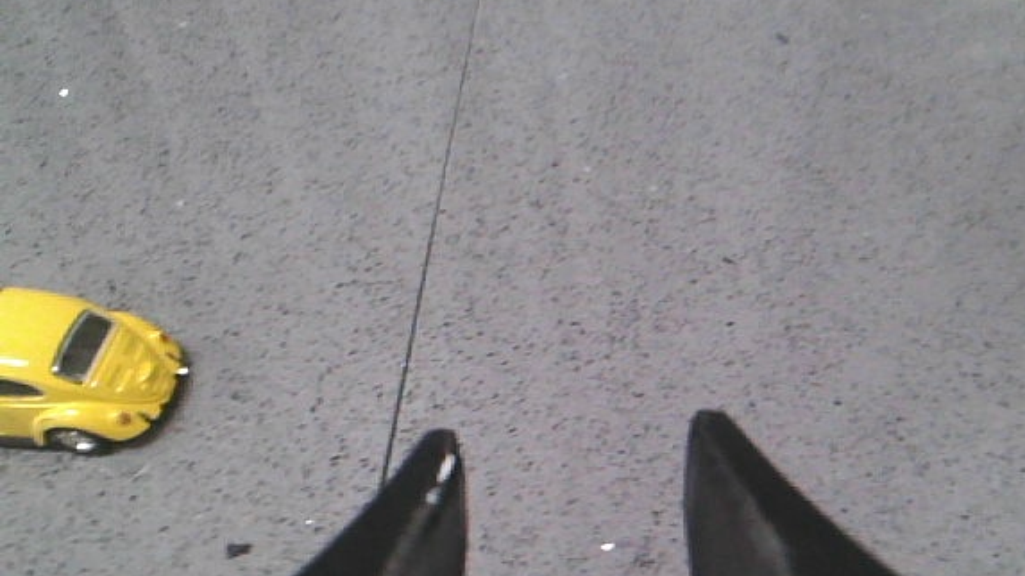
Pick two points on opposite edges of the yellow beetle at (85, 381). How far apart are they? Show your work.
Real size ≈ 4.7 cm
Edges: (76, 450), (97, 307)
Size in pixels = √((97 − 76)² + (450 − 307)²) = 145 px
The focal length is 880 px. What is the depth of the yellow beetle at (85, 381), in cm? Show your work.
Depth = focal length × real size ÷ size in pixels = 880 × 4.7 ÷ 145 = 28.5 cm
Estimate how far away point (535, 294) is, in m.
0.345
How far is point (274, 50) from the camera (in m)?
0.458
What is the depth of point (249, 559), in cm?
27.0
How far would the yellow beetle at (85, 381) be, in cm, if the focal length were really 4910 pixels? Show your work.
Depth = focal length × real size ÷ size in pixels = 4910 × 4.7 ÷ 145 = 159.2 cm
